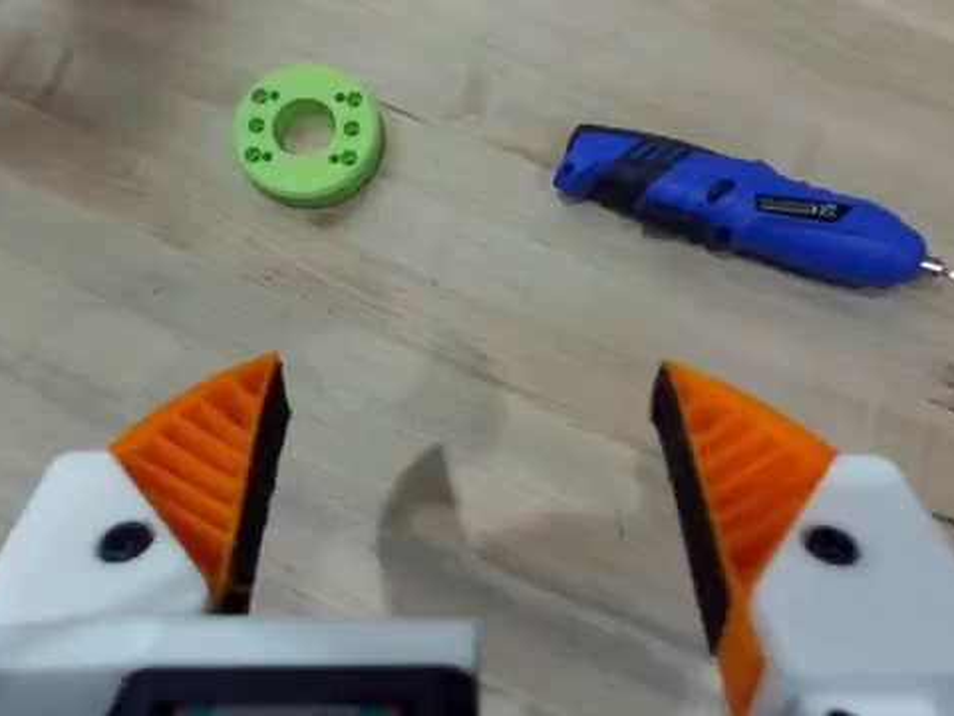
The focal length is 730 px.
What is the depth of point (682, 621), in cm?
38.9
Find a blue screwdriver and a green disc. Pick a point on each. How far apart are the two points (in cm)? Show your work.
Blue screwdriver: at (714, 197), depth ≈ 40.0 cm
Green disc: at (317, 178), depth ≈ 42.7 cm
Difference in the image plane ≈ 22.5 cm
Depth difference = 42.7 - 40.0 = 2.7 cm
Total distance = sqrt(difference in the image plane^2 + depth difference^2) = sqrt(22.5^2 + 2.7^2) = 22.7 cm
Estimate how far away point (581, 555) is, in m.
0.40
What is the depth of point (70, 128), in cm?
46.1
